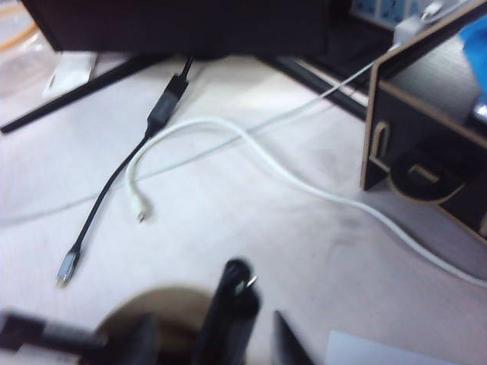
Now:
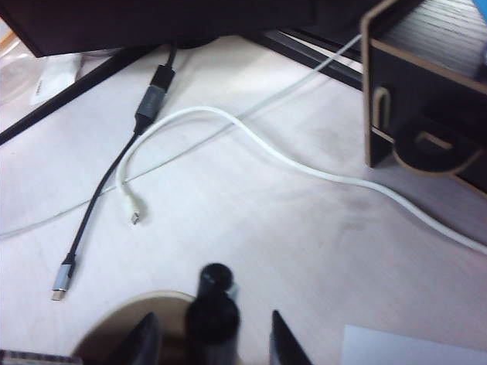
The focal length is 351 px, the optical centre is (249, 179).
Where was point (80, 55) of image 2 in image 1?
[95, 54]
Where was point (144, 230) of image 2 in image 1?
[149, 229]
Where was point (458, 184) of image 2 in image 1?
[440, 213]
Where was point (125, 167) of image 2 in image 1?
[134, 167]
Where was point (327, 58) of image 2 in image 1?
[332, 87]
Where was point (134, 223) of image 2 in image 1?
[139, 221]
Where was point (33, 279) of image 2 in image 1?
[37, 265]
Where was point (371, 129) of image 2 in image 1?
[369, 157]
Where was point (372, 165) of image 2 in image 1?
[365, 189]
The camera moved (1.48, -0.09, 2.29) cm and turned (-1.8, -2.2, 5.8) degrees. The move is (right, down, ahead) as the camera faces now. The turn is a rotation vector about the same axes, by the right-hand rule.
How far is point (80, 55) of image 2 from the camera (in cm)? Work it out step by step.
Match in image 1: (95, 54)
Lens distortion: small
Without the rotation = (95, 54) rotated by (1.8, 2.2, -5.8) degrees = (97, 59)
Disparity in x = 97 - 80 = 17 px
Pixels from centre = 97 - 249 = -152 px
Depth = (focal length * move right - pixels from centre * move ahead) / disparity = (351 * 1.48 - (-152) * 2.29) / 17 = (519.48 - (-348.08)) / 17 = 867.56 / 17 = 51.0 cm
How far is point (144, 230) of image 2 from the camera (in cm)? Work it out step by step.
Match in image 1: (149, 229)
Lens distortion: small
Without the rotation = (149, 229) rotated by (1.8, 2.2, -5.8) degrees = (169, 226)
Disparity in x = 169 - 144 = 25 px
Pixels from centre = 169 - 249 = -80 px
Depth = (focal length * move right - pixels from centre * move ahead) / disparity = (351 * 1.48 - (-80) * 2.29) / 25 = (519.48 - (-183.2)) / 25 = 702.68 / 25 = 28.1 cm
